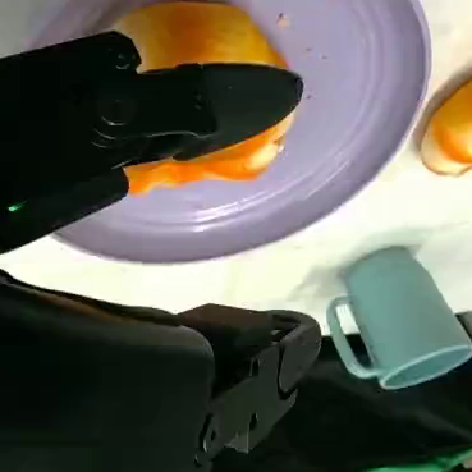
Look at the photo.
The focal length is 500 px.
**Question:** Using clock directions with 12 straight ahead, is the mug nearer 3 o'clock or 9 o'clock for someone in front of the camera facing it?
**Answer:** 9 o'clock

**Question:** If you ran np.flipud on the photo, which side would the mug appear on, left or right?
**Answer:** Right

